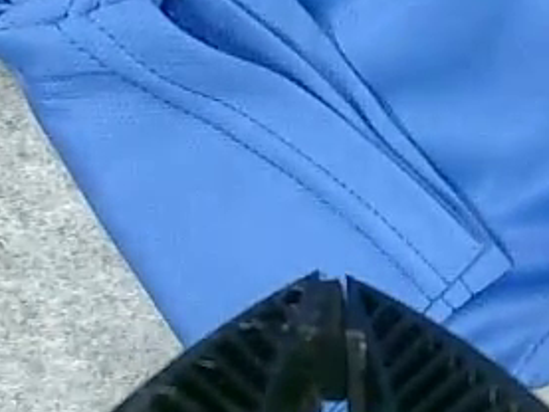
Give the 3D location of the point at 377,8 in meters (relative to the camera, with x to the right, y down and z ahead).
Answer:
(0.024, -0.046, 0.208)

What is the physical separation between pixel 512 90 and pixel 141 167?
0.092 m

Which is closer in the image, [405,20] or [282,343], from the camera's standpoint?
[282,343]

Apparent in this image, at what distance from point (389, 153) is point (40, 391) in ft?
0.376

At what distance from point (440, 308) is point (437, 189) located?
32 millimetres

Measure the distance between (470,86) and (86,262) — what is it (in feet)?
0.351

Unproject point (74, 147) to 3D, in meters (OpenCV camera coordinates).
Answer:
(-0.048, -0.014, 0.225)

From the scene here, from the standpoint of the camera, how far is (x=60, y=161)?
0.229 meters

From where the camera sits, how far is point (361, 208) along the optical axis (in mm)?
221

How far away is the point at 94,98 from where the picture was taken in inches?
8.63

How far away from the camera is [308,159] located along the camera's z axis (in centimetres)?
21.9

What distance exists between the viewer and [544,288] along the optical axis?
0.227 meters

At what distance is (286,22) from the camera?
20.9 cm

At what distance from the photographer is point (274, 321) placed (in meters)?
0.125

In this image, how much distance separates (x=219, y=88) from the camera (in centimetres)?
21.3

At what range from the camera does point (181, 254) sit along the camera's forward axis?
23.3 cm

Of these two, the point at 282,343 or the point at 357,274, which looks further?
the point at 357,274

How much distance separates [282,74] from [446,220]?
0.054 meters

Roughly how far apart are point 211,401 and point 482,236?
0.424ft

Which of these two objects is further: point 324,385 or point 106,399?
point 106,399

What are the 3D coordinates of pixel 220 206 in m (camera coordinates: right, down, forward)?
(-0.013, 0.000, 0.228)
